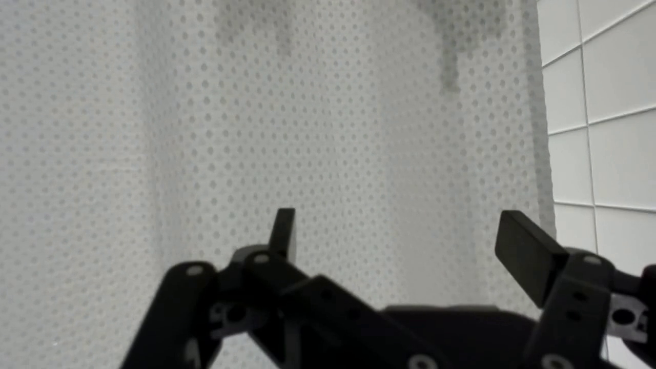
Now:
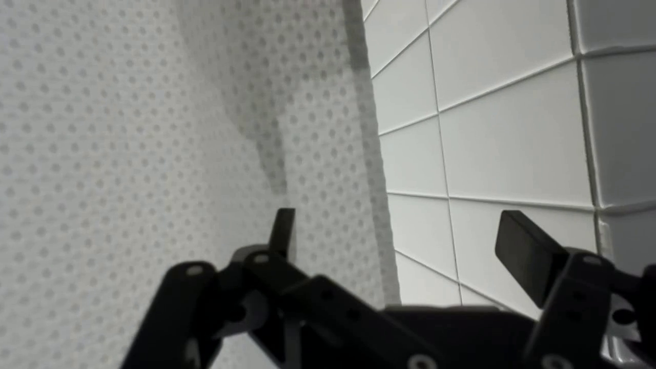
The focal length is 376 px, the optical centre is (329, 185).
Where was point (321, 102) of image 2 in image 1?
[501, 120]
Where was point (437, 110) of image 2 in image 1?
[587, 123]
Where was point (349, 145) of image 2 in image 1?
[522, 155]
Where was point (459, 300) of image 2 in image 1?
hidden
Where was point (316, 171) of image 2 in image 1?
[494, 175]
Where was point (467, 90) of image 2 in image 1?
[624, 105]
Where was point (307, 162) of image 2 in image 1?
[487, 167]
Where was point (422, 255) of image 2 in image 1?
hidden
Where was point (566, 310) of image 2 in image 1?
on the gripper
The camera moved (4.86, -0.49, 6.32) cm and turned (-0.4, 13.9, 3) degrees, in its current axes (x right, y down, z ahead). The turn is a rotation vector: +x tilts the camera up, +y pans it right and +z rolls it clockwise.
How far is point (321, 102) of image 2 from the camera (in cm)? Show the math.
Match in image 1: (501, 120)
Lens distortion: small
Without the rotation = (501, 120) rotated by (0.4, -13.9, -3) degrees = (397, 116)
Parallax in x = 397 - 321 = 76 px
Pixels from centre = 397 - 329 = 68 px
Depth = (focal length * move right - pixels from centre * move ahead) / parallax = (376 * 4.86 - 68 * 6.32) / 76 = (1827.36 - 429.76) / 76 = 1397.6 / 76 = 18.4 cm
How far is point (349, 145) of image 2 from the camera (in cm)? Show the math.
Match in image 1: (522, 155)
Lens distortion: small
Without the rotation = (522, 155) rotated by (0.4, -13.9, -3) degrees = (416, 148)
Parallax in x = 416 - 349 = 67 px
Pixels from centre = 416 - 329 = 87 px
Depth = (focal length * move right - pixels from centre * move ahead) / parallax = (376 * 4.86 - 87 * 6.32) / 67 = (1827.36 - 549.84) / 67 = 1277.52 / 67 = 19.1 cm
